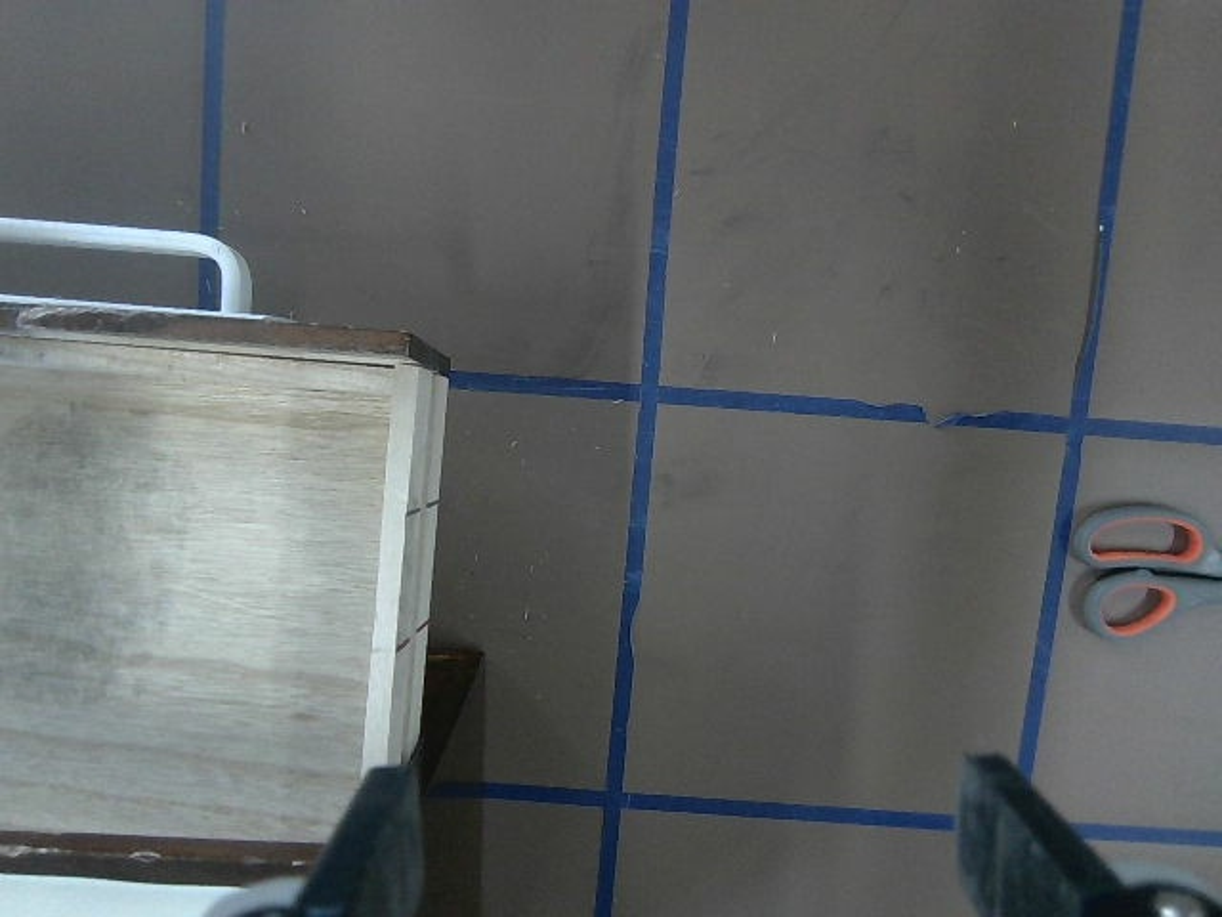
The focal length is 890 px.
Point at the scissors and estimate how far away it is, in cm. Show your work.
Location: (1173, 577)
Edges: (1138, 504), (1159, 623)
Size in pixels = √((1159 − 1138)² + (623 − 504)²) = 121 px
Real size ≈ 6.9 cm
Depth = focal length × real size / size in pixels = 890 × 6.9 / 121 = 50.8 cm
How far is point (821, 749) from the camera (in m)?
0.517
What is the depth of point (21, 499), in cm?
37.9
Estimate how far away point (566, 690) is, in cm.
51.2
